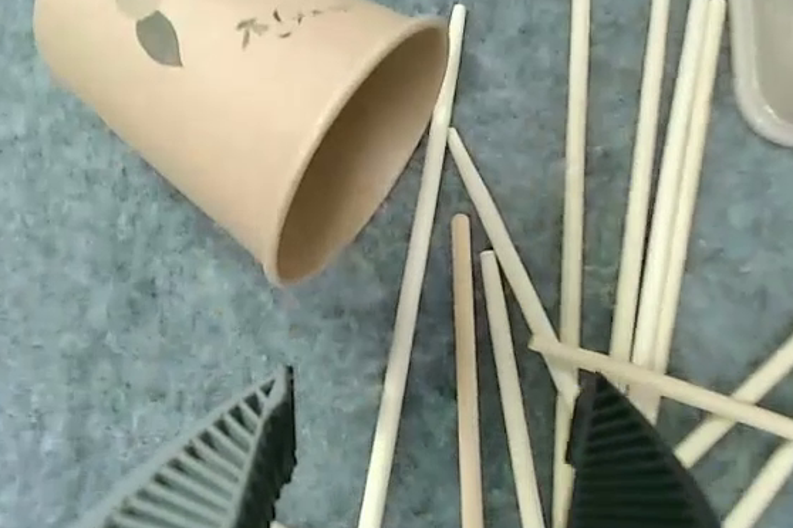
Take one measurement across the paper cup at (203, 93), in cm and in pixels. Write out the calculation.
Physical span ≈ 9.7 cm
Endpoints: (34, 31), (404, 167)
Span in pixels = √((404 − 34)² + (167 − 31)²) = 394 px
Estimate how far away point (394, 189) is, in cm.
18.6
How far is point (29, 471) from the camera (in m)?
0.179
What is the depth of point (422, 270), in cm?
18.0
